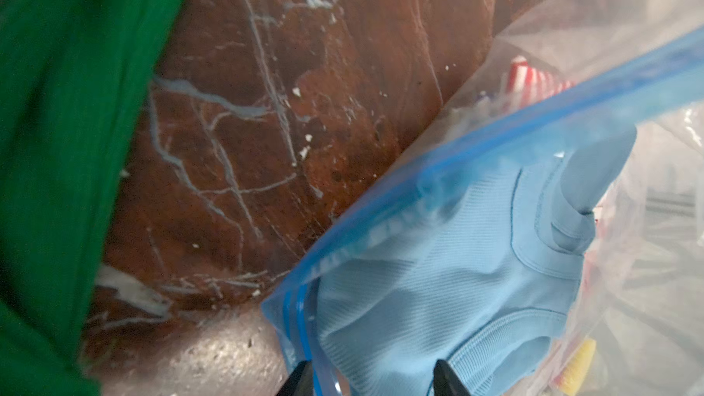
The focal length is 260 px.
<question>How much does the wrist need to advance for the fingertips to be even with the green cloth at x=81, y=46? Report lengths in m.</question>
<answer>Around 0.007 metres forward.</answer>
<question>How far does the hand need to go straight ahead to be even with the blue garment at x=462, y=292? Report lengths in m.</question>
<answer>Approximately 0.050 metres.</answer>
<question>How far must I translate sideways so my jaws align with the green cloth? Report lengths in m.</question>
<answer>0.065 metres to the left, more or less.</answer>
